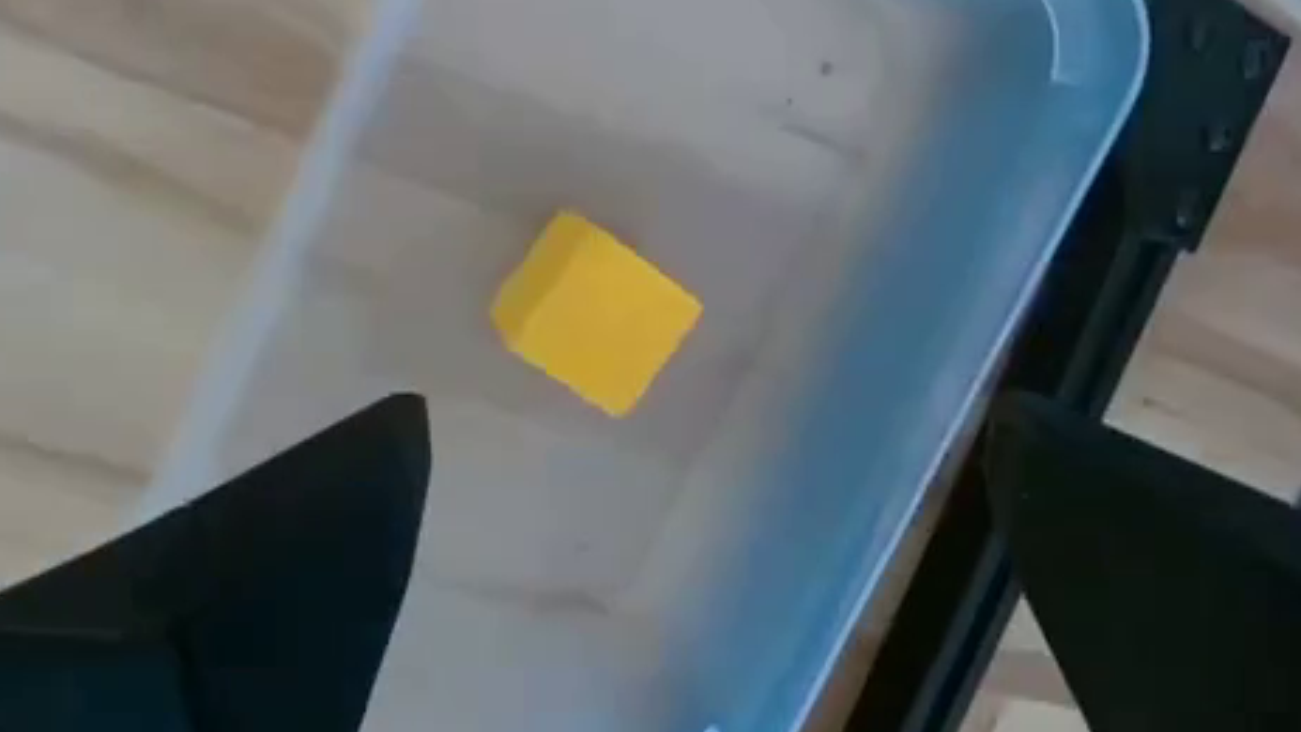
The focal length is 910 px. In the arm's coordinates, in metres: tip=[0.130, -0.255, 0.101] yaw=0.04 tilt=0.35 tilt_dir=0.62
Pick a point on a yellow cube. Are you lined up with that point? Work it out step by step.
Yellow cube: pixel (592, 316)
Where the gripper would land: (565, 316)
Error right in the image ≈ 0.006 m
Error up in the image ≈ -0.001 m
Image right, in the arm's axes = (cos(yaw), sin(yaw)) = (cos(0.04), sin(0.04)) = (0.999, 0.040)
Image up, in the arm's axes = (-sin(yaw), cos(yaw)) = (-0.040, 0.999)
Move = error right × image right + error up × image up = 0.006 × (0.999, 0.040) + (-0.001) × (-0.040, 0.999) = (0.006, -0.001) m
New position = tip + move = (0.130, -0.255) + (0.006, -0.001) = (0.136, -0.256) m
Length of the move = √(0.006² + (-0.001)²) = 0.006 m
Lined up (within 0.02 m)? 0.006 < 0.02, so yes
